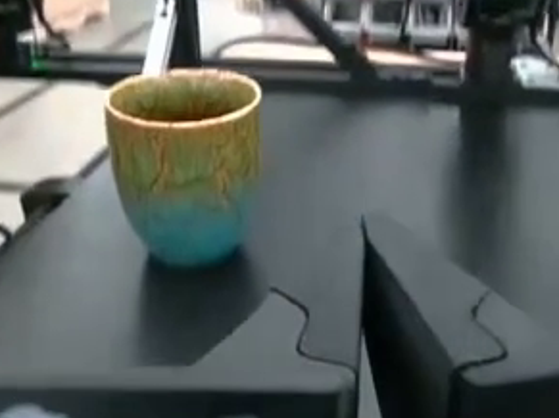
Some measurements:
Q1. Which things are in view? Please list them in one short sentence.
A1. A two-toned cup, a dark surface, two black gripper fingers, dark bars and some cables are in view.

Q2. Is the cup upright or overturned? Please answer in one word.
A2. Upright.

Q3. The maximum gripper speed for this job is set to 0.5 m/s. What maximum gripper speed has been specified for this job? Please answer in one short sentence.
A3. The maximum gripper speed is 0.5 m/s.

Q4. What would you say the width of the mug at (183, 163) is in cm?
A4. Approx. 8.9cm.

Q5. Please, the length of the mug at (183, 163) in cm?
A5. Approx. 13.4cm.

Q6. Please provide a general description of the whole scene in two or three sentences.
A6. A glazed cup, yellowish-green and brown above and turquoise below, stands on a dark, smooth surface. Two black gripper fingers extend into the lower part of the view. The background is blurred and contains dark frame-like bars, cables and a light tiled area.

